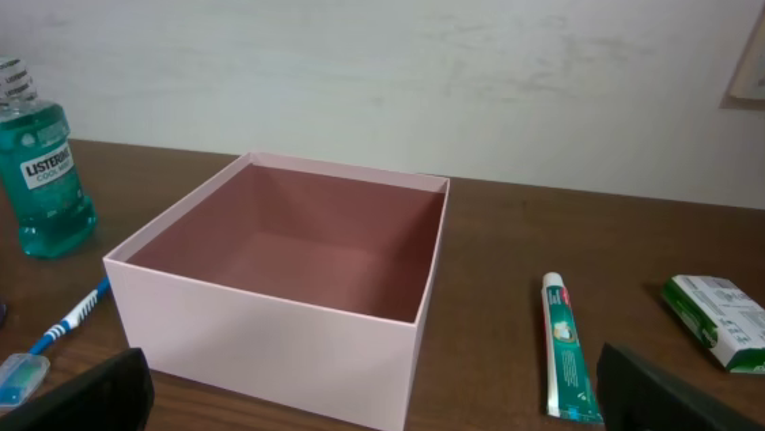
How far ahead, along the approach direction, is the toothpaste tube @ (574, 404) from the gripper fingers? About 13.5 cm
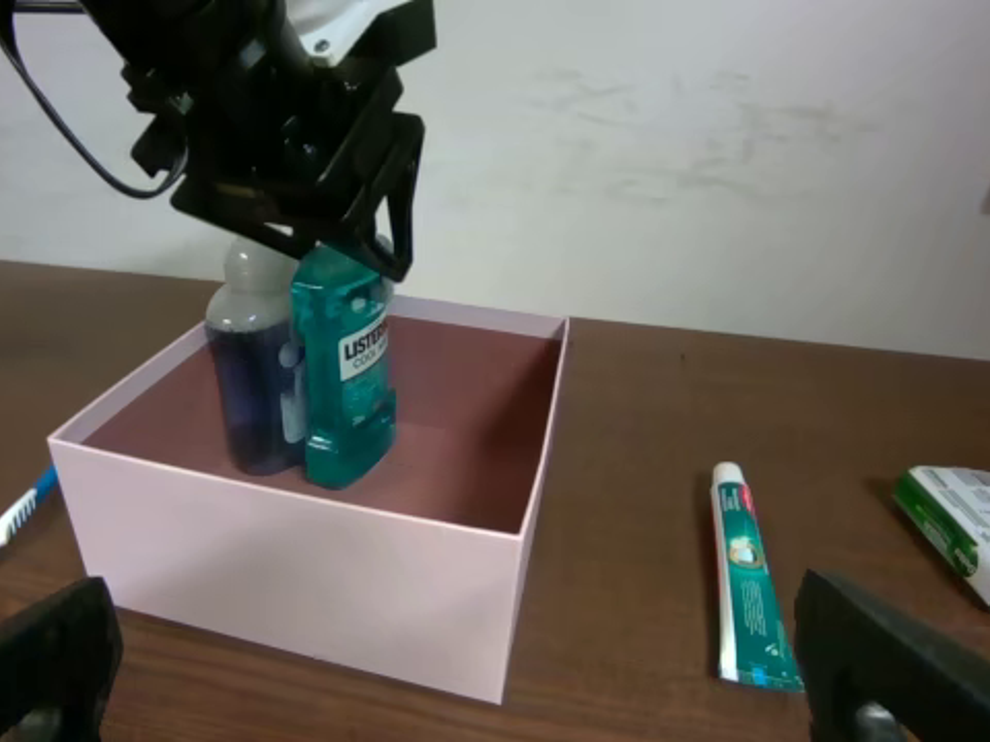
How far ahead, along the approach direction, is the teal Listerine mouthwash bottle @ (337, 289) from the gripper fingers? About 24.4 cm
